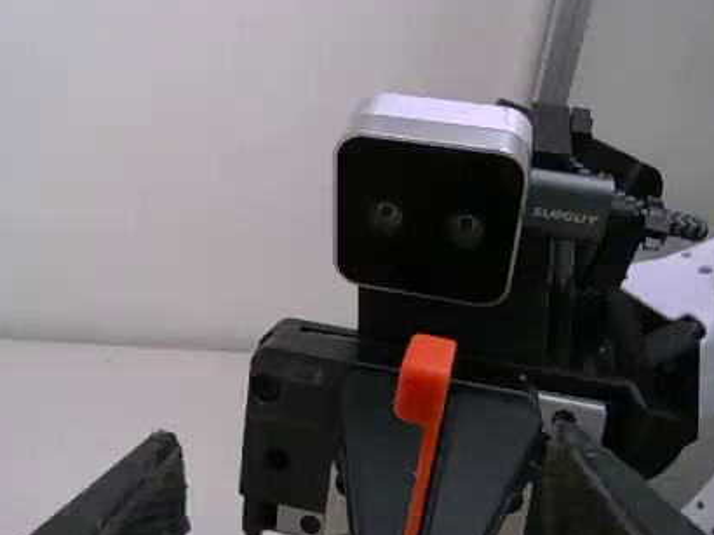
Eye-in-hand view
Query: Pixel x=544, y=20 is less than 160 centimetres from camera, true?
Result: Yes
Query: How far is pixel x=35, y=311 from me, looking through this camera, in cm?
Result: 90.7 centimetres
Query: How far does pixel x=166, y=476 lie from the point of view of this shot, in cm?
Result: 8.5 centimetres
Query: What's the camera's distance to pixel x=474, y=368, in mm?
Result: 180 millimetres
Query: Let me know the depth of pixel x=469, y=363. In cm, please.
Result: 18.2 centimetres
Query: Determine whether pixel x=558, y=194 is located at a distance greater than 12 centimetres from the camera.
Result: Yes
